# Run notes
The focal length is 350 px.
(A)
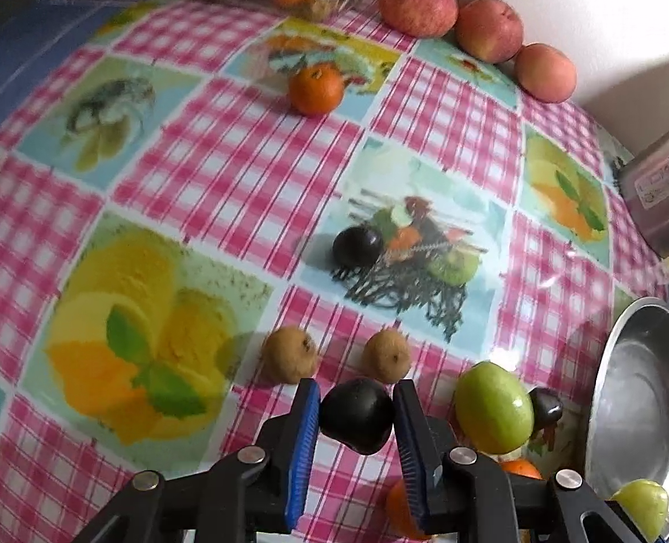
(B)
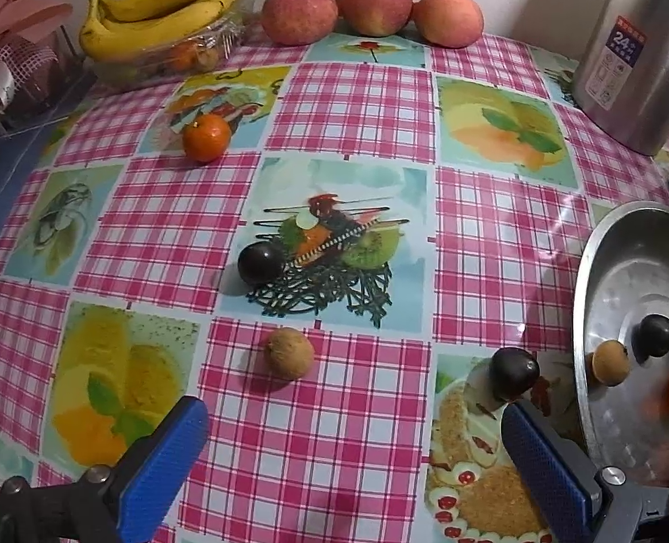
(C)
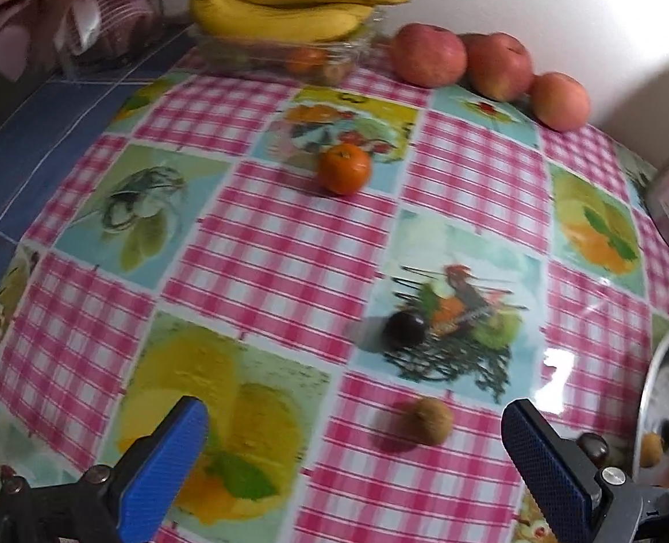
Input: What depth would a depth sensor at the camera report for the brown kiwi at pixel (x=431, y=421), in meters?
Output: ~0.159 m
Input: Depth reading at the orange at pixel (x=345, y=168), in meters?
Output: ~0.226 m
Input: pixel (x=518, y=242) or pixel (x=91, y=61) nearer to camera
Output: pixel (x=518, y=242)
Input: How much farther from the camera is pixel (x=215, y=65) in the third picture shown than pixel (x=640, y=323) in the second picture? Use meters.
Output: 0.147 m
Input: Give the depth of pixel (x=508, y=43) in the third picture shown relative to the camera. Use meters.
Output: ~0.284 m
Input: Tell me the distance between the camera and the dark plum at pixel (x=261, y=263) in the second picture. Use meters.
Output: ~0.185 m
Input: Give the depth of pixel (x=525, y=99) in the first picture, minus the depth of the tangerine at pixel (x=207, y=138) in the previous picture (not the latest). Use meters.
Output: 0.082 m
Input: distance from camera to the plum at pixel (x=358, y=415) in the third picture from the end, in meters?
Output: ~0.108 m
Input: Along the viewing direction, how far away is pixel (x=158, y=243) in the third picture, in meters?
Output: ~0.222 m
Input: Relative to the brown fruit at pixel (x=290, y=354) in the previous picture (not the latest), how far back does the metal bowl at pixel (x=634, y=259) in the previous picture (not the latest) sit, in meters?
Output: ~0.030 m
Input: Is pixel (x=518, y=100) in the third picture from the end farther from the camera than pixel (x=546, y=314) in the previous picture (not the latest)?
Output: yes
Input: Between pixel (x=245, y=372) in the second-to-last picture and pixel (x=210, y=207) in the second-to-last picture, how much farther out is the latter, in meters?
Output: ~0.048 m
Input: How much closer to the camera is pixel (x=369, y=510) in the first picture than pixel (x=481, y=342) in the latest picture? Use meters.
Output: 0.053 m
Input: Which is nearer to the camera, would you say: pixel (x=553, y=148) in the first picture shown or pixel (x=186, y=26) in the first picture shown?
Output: pixel (x=186, y=26) in the first picture shown
